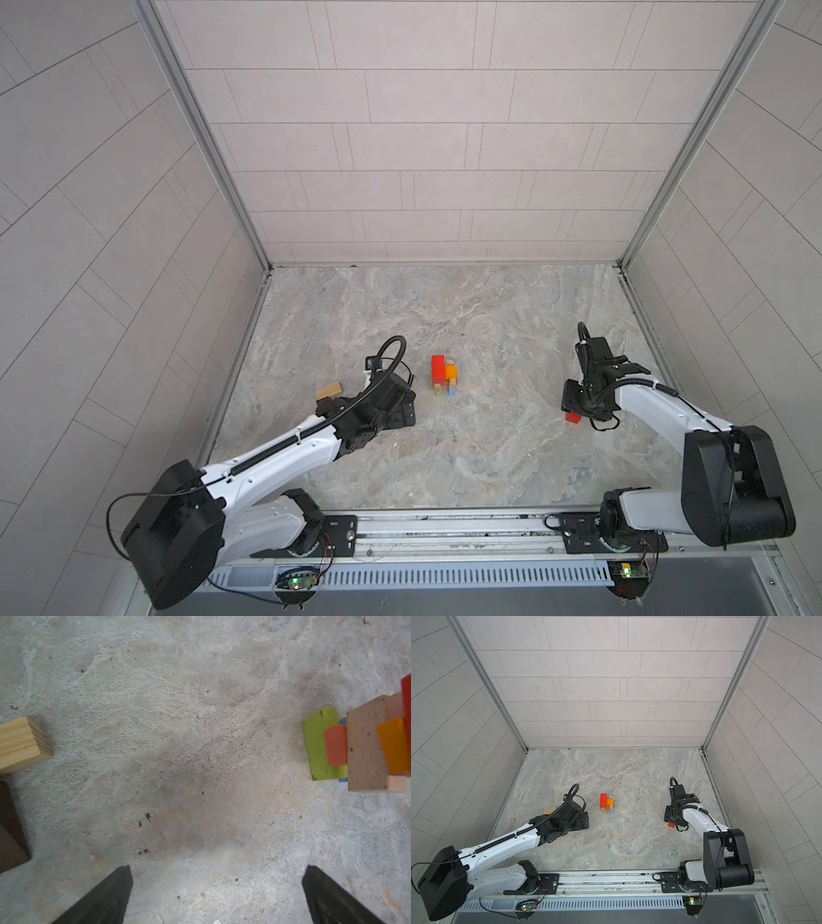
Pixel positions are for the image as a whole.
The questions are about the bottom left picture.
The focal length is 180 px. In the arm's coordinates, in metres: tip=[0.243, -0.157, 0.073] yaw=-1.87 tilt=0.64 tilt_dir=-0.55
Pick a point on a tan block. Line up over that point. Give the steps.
Tan block: at (3, 748)
Where the gripper would land: (201, 845)
Error right in the image ≈ -0.145 m
Error up in the image ≈ 0.072 m
Image right, in the arm's axes = (cos(yaw), sin(yaw)) = (cos(-1.87), sin(-1.87)) = (-0.295, -0.956)
Image up, in the arm's axes = (-sin(yaw), cos(yaw)) = (0.956, -0.295)
Move = error right × image right + error up × image up = -0.145 × (-0.295, -0.956) + 0.072 × (0.956, -0.295) = (0.112, 0.117) m
Target = tip + move = (0.243, -0.157) + (0.112, 0.117) = (0.355, -0.040) m
Distance to move = √(0.112² + 0.117²) = 0.162 m
Lined up already (within 0.02 m)? 0.162 ≥ 0.02, so no
